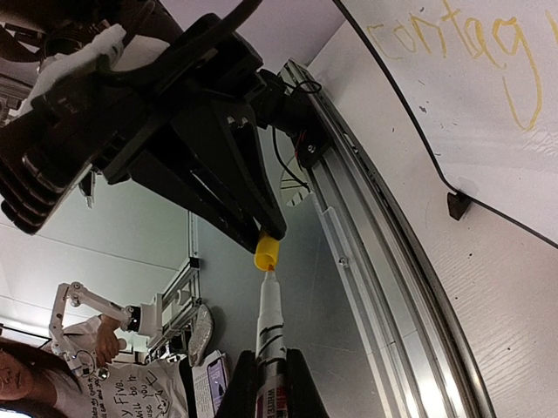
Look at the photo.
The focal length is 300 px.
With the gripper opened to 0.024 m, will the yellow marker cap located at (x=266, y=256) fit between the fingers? Yes
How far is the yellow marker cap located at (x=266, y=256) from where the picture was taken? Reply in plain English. 0.15 m from the camera.
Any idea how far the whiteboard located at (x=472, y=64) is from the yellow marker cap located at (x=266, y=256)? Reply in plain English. My estimate is 0.15 m.
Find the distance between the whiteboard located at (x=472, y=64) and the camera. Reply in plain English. About 0.12 m.
